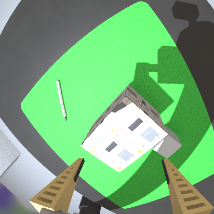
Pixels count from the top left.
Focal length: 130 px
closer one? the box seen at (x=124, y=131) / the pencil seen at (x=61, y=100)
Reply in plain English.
The box is nearer the lens.

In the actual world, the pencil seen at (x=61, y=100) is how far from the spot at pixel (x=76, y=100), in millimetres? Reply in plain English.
Best guess: 34 millimetres.

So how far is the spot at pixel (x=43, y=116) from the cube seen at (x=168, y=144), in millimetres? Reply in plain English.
299 millimetres or so.

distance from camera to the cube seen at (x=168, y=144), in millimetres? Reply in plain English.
That's 232 millimetres.

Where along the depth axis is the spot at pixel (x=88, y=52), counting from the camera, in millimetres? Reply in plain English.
Depth: 246 millimetres.

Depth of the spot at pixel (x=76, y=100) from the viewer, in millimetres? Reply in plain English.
The spot at pixel (x=76, y=100) sits about 285 millimetres away.

